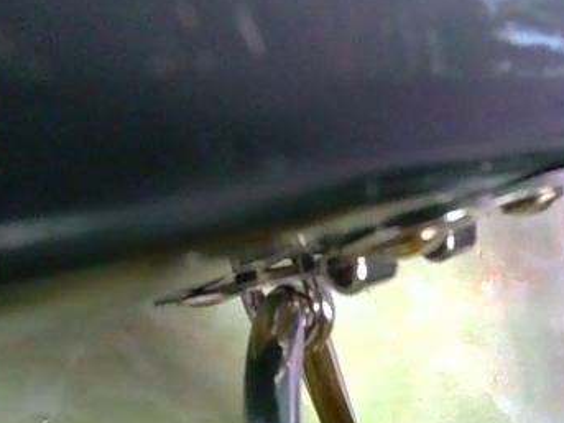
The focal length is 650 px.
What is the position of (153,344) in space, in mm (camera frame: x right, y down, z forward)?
(-21, 22, 111)

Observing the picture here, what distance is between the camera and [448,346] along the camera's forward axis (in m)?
0.163

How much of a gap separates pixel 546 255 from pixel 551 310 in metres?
0.018

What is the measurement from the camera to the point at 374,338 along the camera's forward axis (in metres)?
0.146

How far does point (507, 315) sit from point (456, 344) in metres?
0.029

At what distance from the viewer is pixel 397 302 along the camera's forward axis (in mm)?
154

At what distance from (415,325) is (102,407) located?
8.1cm

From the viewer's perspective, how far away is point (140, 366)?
4.27 inches

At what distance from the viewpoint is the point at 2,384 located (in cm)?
9.5

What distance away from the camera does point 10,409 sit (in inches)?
3.72

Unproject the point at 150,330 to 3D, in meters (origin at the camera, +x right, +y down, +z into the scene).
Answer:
(-0.022, 0.020, 0.111)

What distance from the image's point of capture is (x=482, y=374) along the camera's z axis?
0.170m

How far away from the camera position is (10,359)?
0.096 m

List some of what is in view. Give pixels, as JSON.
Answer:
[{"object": "metal clasp", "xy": [367, 264]}]
